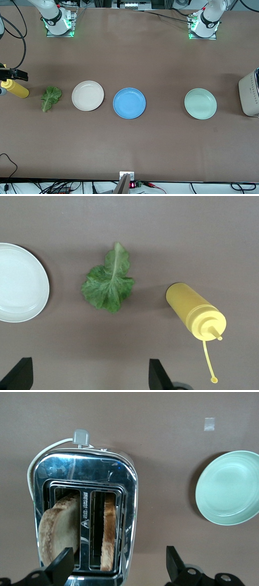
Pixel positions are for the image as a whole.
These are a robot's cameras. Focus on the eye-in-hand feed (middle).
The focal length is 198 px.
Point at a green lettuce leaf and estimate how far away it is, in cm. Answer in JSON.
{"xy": [108, 285], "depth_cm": 47.6}
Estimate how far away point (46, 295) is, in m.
0.484
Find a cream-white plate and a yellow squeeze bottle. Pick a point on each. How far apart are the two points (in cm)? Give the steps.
Cream-white plate: pixel (7, 282), depth ≈ 48.8 cm
Yellow squeeze bottle: pixel (194, 308), depth ≈ 35.6 cm
Gap in the image plane ≈ 40.7 cm
Depth gap = 48.8 - 35.6 = 13.2 cm
Distance = √(gap in the image plane² + depth gap²) = √(40.7² + 13.2²) = 42.8 cm
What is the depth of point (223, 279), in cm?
48.8
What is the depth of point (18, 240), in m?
0.459
